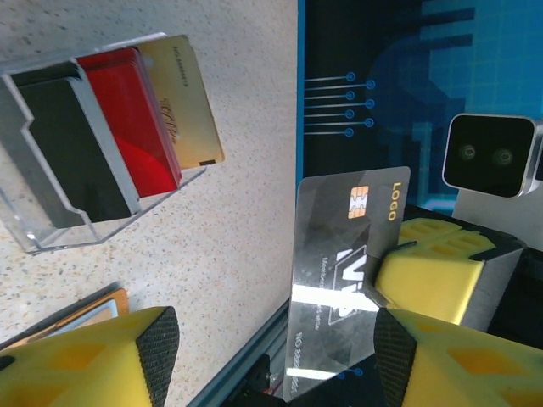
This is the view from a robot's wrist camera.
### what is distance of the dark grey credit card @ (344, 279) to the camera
That's 121 mm.

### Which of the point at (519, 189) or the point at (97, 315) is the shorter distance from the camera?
Closer: the point at (519, 189)

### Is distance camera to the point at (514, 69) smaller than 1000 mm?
Yes.

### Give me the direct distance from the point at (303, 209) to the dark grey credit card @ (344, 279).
Best guess: 38 mm.

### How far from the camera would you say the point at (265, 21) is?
About 498 mm.

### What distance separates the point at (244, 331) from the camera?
I'd say 487 mm.

